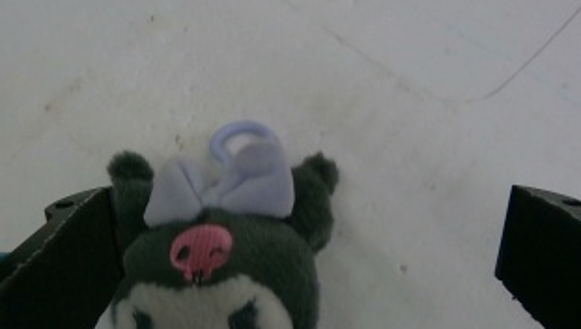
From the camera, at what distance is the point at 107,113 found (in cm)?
19.2

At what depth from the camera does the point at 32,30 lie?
0.710 feet

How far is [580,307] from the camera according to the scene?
0.074 metres

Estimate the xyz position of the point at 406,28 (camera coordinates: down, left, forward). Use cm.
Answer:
(-6.3, -5.3, 19.6)

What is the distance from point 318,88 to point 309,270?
9.6 cm

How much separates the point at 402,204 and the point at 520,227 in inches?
2.95

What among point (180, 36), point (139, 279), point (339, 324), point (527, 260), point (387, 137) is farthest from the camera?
point (180, 36)

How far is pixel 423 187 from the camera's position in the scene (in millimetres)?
165

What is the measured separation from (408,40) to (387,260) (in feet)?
0.336

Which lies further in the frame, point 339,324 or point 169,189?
point 339,324

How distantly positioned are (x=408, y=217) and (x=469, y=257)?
2.6 centimetres

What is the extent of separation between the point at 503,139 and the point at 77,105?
0.194 metres

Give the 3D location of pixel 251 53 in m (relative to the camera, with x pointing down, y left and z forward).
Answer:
(-0.053, 0.019, 0.198)

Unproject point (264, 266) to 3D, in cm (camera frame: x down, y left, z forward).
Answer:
(2.8, 0.7, 10.9)

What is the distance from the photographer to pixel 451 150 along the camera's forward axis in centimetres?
17.1

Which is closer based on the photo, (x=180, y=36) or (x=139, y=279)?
(x=139, y=279)

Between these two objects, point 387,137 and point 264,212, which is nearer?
point 264,212

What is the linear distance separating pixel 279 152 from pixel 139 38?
0.125 metres

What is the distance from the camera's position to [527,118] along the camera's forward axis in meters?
0.173

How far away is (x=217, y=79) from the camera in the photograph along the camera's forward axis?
0.636 ft

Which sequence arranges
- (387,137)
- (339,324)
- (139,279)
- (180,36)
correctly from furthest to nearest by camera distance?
(180,36) → (387,137) → (339,324) → (139,279)

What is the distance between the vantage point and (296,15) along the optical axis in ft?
0.671

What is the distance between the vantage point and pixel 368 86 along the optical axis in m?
0.185
